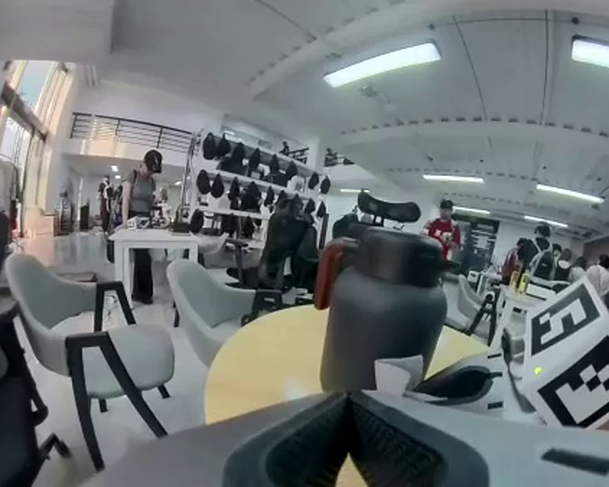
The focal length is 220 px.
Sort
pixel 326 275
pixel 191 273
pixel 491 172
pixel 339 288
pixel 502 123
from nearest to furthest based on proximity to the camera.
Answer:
pixel 339 288 < pixel 326 275 < pixel 191 273 < pixel 502 123 < pixel 491 172

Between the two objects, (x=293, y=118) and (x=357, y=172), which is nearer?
(x=293, y=118)

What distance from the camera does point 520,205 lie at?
364.5 cm

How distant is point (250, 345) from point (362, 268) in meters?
0.256

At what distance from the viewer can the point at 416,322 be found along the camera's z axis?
0.171 metres

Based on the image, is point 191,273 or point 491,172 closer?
point 191,273

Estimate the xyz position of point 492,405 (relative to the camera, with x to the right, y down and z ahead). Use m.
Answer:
(0.138, 0.118, 0.095)

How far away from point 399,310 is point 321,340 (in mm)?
258

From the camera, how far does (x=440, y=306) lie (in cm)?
18.0

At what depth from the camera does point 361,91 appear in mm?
2186

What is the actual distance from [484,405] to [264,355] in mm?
310

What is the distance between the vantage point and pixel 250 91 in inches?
117.88

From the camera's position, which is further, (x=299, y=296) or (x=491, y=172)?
(x=491, y=172)

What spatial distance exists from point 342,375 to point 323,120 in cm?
431.1

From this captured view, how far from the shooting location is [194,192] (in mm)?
2366

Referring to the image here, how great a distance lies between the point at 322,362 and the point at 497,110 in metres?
3.484

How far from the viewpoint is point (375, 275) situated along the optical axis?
19.9cm

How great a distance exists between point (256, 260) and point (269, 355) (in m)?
2.894

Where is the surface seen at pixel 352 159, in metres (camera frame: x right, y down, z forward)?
(0.995, -1.858, 4.622)

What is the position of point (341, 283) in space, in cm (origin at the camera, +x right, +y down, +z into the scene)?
(3.8, 4.1, 22.3)

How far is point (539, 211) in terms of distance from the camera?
334.9 cm

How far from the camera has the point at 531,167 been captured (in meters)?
2.644

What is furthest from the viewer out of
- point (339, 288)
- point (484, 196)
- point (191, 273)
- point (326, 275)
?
point (484, 196)
